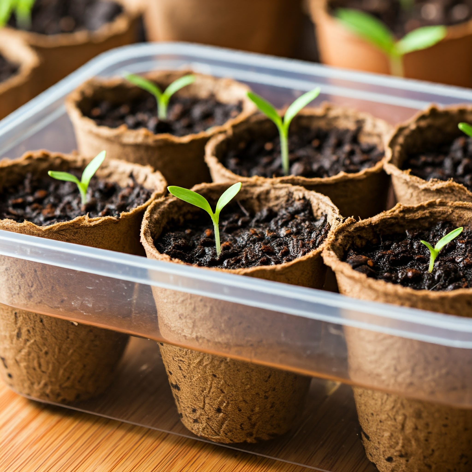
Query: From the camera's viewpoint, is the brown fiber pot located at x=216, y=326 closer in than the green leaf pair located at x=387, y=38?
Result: Yes.
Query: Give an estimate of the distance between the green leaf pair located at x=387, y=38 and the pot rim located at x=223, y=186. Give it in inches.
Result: 6.0 in.
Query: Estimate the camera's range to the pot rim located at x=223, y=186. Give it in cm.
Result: 33.9 cm.
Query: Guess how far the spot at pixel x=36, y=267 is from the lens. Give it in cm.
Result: 30.4 cm.
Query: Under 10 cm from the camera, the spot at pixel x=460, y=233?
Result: No.
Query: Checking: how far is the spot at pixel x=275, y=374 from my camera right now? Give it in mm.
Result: 304 mm.
